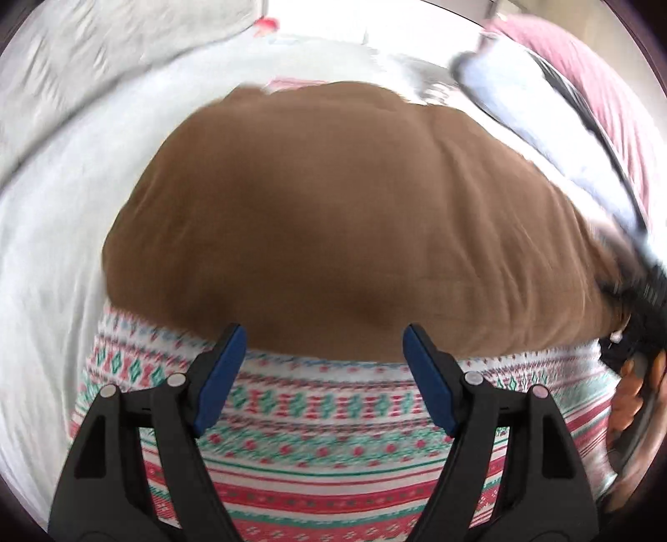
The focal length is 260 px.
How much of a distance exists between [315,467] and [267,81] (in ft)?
1.94

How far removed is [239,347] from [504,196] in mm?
310

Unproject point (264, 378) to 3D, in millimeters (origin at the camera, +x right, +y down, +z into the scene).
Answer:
(-39, 73, 150)

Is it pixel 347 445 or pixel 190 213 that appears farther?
pixel 190 213

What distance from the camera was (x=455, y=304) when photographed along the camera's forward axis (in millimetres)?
166

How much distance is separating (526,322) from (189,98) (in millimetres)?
572

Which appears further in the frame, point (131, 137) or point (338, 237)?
point (131, 137)

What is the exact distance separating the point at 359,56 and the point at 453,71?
423 mm

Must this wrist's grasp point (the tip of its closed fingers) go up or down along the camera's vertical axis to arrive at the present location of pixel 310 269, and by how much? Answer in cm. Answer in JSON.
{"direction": "up", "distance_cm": 3.2}

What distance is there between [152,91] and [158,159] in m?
0.38

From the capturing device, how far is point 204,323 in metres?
0.15

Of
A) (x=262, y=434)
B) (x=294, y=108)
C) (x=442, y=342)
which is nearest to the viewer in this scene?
(x=262, y=434)

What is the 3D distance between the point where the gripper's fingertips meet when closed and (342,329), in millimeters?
30

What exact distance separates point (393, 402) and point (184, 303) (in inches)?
6.07

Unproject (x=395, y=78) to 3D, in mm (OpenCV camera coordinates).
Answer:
(205, -538, 578)

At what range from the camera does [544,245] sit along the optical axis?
0.727 feet

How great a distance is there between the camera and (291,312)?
15.5cm

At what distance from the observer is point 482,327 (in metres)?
0.16

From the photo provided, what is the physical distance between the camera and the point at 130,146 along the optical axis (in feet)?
0.83

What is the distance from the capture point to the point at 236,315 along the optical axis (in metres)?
0.15

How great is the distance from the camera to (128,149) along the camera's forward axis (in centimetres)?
24.8

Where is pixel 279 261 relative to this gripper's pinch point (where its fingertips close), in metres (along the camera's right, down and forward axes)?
(-0.028, -0.037, 0.031)

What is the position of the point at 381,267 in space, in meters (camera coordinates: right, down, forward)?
(0.038, 0.002, 0.168)

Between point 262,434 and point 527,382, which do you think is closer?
point 262,434

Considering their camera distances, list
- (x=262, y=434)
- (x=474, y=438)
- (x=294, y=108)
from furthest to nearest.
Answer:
(x=294, y=108) > (x=262, y=434) > (x=474, y=438)

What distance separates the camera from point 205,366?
0.08 meters

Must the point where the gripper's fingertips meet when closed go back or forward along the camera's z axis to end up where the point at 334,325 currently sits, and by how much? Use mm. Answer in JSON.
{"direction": "forward", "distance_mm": 26}
